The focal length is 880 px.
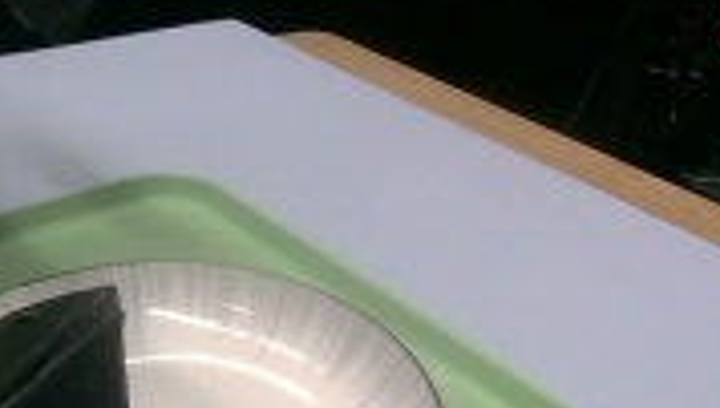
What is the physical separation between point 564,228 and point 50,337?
1.417 feet

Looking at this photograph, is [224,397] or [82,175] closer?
[224,397]

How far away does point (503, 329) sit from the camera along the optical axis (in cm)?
39.3

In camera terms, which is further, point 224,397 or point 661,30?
point 661,30

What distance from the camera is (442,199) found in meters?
0.502

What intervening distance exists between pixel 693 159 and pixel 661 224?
64.87 inches

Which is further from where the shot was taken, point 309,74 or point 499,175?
point 309,74

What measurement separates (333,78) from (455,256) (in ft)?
0.809

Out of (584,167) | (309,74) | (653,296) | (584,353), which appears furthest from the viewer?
(309,74)

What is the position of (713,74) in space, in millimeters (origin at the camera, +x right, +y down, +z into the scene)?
(814, -295, 2020)

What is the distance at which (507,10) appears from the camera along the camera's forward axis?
6.605 feet

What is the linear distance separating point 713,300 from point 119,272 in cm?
28.6

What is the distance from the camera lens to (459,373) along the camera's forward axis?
353 millimetres

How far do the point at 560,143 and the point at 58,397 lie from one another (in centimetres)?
58.1

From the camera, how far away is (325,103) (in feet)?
2.021

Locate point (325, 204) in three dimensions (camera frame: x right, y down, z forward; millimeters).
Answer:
(-18, 1, 485)

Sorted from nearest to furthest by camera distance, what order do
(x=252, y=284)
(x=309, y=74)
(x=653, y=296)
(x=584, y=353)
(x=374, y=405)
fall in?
(x=374, y=405) < (x=252, y=284) < (x=584, y=353) < (x=653, y=296) < (x=309, y=74)

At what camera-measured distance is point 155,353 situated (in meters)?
0.339

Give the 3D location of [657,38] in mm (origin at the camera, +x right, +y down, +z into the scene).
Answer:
(612, -338, 1820)

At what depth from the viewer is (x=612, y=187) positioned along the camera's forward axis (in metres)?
0.574

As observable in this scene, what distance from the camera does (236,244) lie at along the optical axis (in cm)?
43.2

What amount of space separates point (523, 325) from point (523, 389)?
0.065m

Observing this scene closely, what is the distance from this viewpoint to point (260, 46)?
705 millimetres
